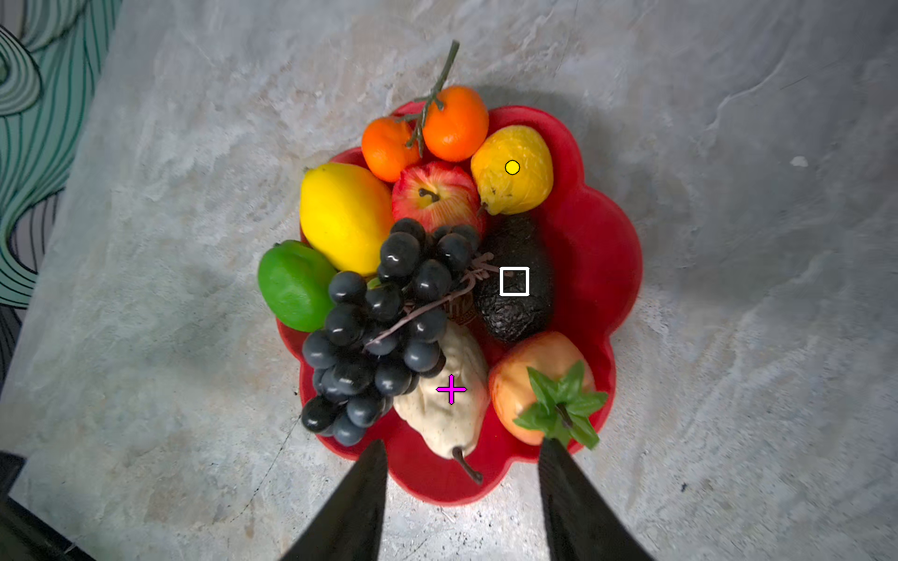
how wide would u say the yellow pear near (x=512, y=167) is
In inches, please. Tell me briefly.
For the yellow pear near (x=512, y=167), the width is 2.0 in.

